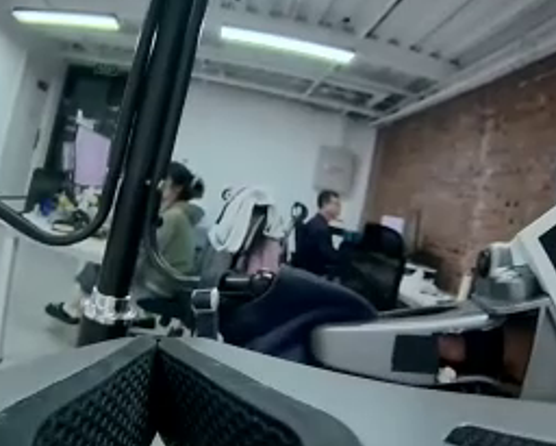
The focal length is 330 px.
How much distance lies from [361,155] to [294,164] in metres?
0.959

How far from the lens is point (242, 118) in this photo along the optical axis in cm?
423.4

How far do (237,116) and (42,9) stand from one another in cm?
270.5

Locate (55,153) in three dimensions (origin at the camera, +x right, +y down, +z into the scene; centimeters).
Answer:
(-302.7, -94.2, 375.0)

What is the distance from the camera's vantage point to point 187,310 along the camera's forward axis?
169.0cm

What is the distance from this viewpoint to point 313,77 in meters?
3.772

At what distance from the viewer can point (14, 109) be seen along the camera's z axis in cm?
297.0

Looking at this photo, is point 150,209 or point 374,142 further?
point 374,142

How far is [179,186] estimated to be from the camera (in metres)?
1.718

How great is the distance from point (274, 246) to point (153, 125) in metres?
1.686

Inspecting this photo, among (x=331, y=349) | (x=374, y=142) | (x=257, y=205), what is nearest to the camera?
(x=331, y=349)

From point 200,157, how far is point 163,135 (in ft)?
13.371

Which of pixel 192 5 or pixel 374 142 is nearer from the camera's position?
pixel 192 5

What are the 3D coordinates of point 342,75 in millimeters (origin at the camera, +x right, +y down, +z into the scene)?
(824, -1684, 3800)

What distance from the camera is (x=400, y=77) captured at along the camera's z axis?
3.822m

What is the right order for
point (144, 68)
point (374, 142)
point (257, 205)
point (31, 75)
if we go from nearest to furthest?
1. point (144, 68)
2. point (257, 205)
3. point (31, 75)
4. point (374, 142)

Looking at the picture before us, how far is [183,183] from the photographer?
1729mm

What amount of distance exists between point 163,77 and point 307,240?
116.07 inches

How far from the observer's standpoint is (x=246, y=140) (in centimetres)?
427.6

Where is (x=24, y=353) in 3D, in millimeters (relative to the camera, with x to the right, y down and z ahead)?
(-1261, 760, 1352)

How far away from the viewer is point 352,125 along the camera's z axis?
15.052ft

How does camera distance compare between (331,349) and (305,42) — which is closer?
(331,349)

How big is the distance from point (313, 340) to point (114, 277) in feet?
0.579
